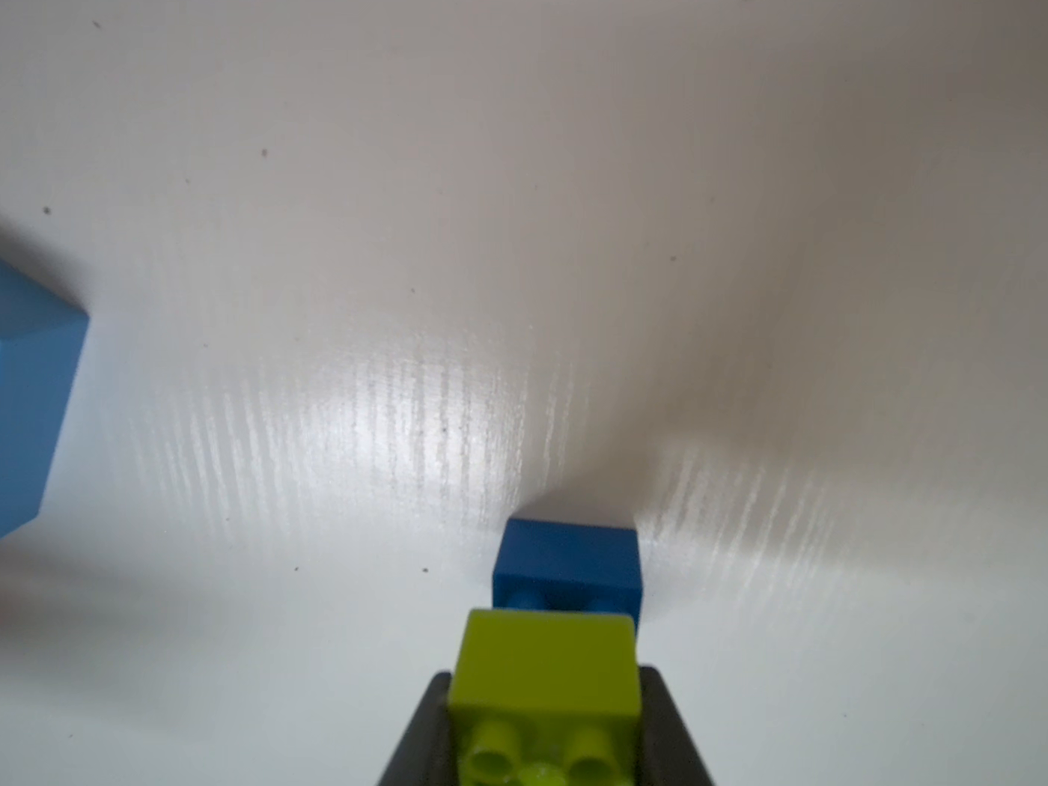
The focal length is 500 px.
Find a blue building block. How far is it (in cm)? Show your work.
Location: (563, 566)
Endpoints: (496, 561), (641, 577)
Size in pixels = sqrt((641 - 496)^2 + (577 - 561)^2) = 146 px
Real size ≈ 3.2 cm
Distance = focal length * real size / size in pixels = 500 * 3.2 / 146 = 11.0 cm
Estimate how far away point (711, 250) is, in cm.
10.0
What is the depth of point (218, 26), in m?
0.090
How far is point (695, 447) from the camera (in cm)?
11.6
